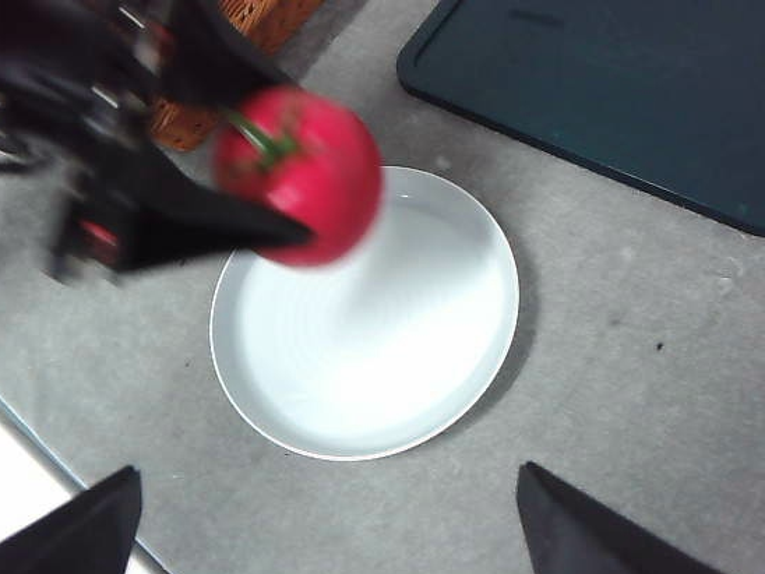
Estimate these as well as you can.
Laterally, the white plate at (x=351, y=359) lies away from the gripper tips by 12 mm right.
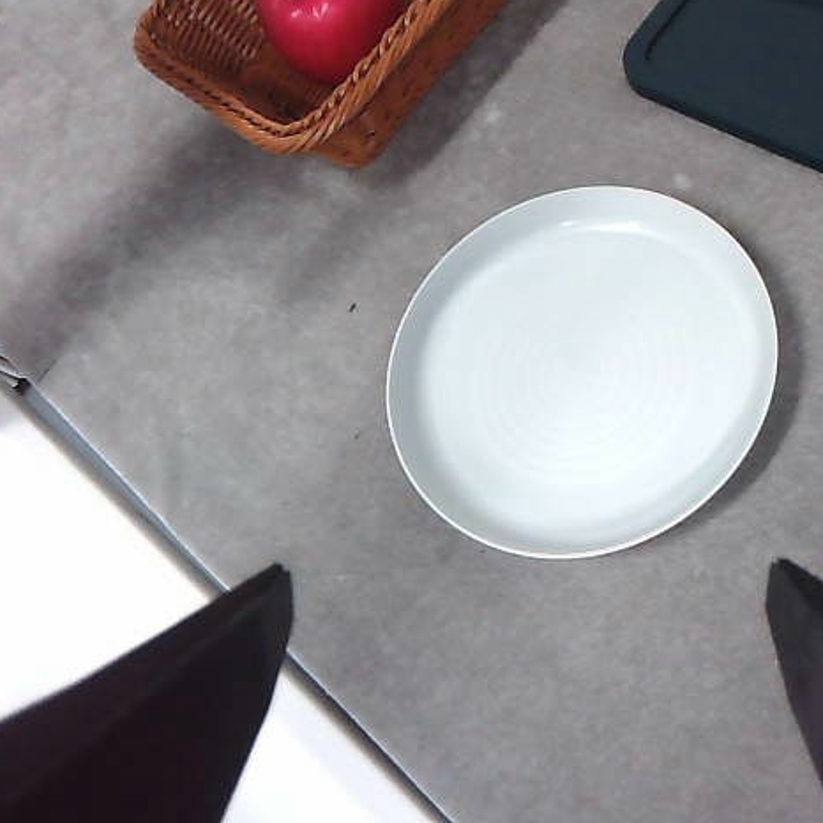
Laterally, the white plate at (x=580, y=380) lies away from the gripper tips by 24 mm right.
